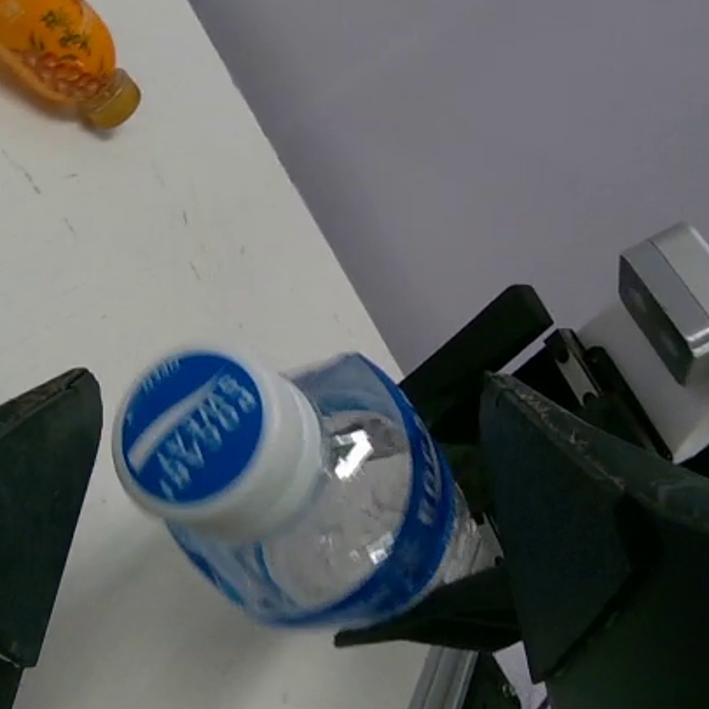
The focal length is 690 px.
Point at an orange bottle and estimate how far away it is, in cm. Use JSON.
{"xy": [20, 4], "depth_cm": 39.8}
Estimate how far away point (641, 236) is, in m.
0.606
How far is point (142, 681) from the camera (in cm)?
36.6
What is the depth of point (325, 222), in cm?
73.2
